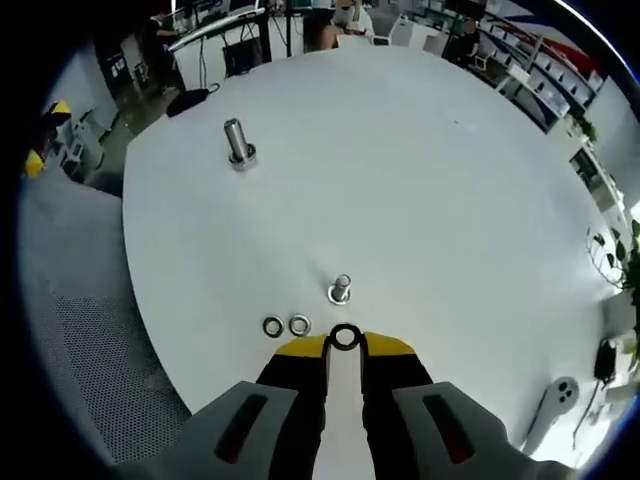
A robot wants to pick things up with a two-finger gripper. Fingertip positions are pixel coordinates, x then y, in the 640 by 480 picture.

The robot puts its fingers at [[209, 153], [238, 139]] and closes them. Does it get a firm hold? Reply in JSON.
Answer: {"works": false, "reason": "finger_hits_object"}

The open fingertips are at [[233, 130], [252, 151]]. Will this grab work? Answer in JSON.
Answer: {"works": true}

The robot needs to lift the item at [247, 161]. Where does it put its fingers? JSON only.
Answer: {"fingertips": [[215, 153], [262, 132]]}

